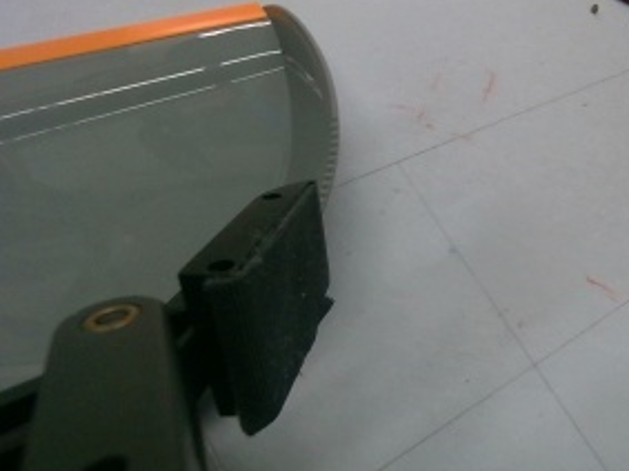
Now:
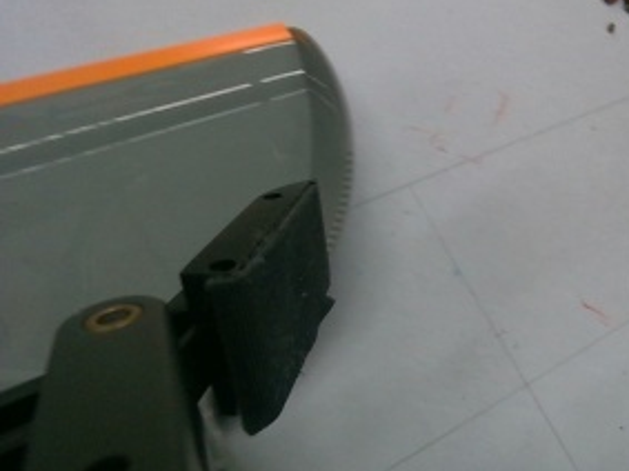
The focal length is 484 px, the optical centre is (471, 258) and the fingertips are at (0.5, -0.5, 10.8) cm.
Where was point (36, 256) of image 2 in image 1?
out of view
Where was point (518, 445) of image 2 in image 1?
[530, 429]
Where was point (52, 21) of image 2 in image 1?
out of view
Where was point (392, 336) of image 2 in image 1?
[387, 318]
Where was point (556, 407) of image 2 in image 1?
[568, 388]
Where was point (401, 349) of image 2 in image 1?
[397, 332]
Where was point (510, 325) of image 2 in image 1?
[512, 303]
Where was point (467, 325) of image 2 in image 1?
[467, 305]
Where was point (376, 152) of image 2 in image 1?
[362, 130]
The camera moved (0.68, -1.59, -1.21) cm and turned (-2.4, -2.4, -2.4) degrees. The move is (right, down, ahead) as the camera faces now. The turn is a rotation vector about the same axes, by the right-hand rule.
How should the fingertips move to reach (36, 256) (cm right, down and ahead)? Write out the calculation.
Match in image 1: out of view, so can't triangulate
Depth ≈ 16.3 cm
Right of the camera ≈ -14.8 cm
Down from the camera ≈ -0.1 cm
From the fingertips = (right, down, depth) - fingertips = (-14.8, -0.1, 16.3) - (0.5, -0.5, 10.8) = (-15.3, 0.4, 5.5) cm
Is that point where the fingertips would close? no
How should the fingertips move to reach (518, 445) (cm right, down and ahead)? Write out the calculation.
Match in image 1: (530, 429)
Lens distortion: small
Without the rotation = (530, 429) rotated by (2.4, 2.4, 2.4) degrees = (543, 410)
Disparity in y = 410 - 445 = -35 px
Pixels from centre = 410 - 258 = 152 px
Depth = (focal length * move down - pixels from centre * move ahead) / disparity = (484 * (-1.59) - 152 * (-1.21)) / (-35) = (-769.56 - (-183.92)) / (-35) = -585.64 / (-35) = 16.7 cm
Right of the camera = (x - centre x) * depth / focal length = (518 - 471) * 16.7 / 484 = 1.6 cm
Down from the camera = (y - centre y) * depth / focal length = (445 - 258) * 16.7 / 484 = 6.5 cm
From the fingertips = (right, down, depth) - fingertips = (1.6, 6.5, 16.7) - (0.5, -0.5, 10.8) = (1.1, 7.0, 5.9) cm
Is that point where the fingertips would close? no
